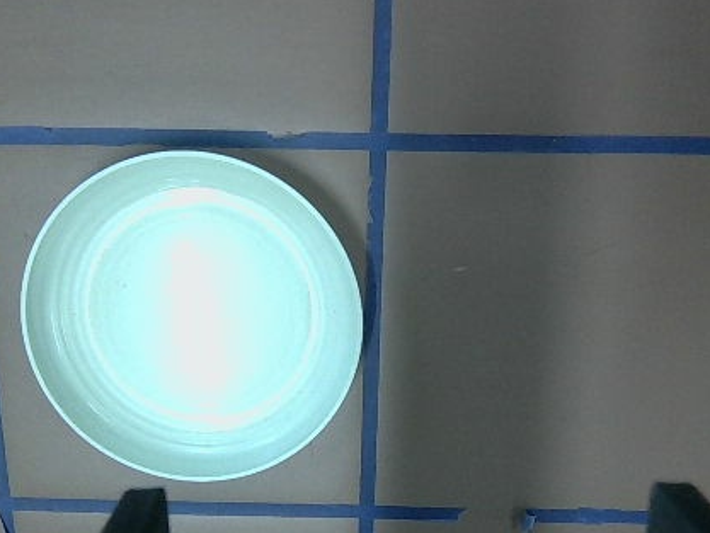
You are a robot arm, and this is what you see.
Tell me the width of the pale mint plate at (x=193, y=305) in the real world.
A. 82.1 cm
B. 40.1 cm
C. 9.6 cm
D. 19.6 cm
D. 19.6 cm
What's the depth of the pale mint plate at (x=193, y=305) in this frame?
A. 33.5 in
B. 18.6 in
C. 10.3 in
B. 18.6 in
